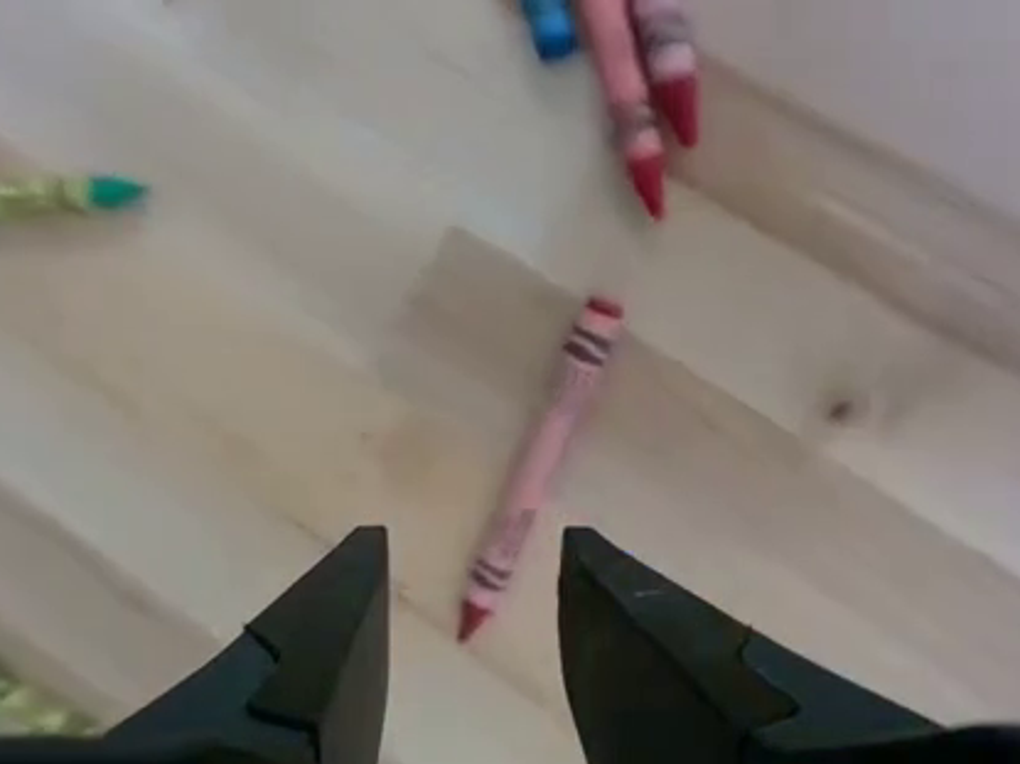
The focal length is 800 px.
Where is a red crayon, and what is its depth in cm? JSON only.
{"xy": [596, 332], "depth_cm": 17.7}
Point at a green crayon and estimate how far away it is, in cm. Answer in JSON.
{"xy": [33, 197], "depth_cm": 20.5}
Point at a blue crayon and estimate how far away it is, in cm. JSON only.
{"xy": [551, 47], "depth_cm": 16.2}
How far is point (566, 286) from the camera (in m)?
0.179
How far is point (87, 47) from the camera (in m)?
0.196
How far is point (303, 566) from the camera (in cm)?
21.5
